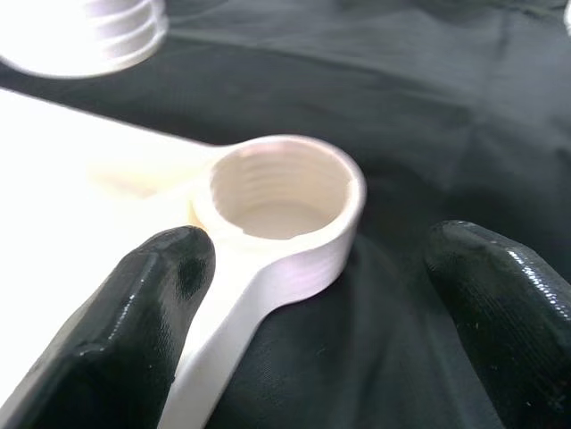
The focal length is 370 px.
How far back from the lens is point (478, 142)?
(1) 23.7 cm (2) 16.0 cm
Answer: 1
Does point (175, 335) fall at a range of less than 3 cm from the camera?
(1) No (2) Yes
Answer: 1
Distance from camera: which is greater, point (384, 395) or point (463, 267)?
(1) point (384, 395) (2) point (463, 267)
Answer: 1
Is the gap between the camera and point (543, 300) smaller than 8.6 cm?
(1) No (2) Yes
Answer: 2
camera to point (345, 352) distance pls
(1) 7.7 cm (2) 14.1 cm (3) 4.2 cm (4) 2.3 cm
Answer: 2
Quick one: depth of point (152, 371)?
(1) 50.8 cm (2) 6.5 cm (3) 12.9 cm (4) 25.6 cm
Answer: 2
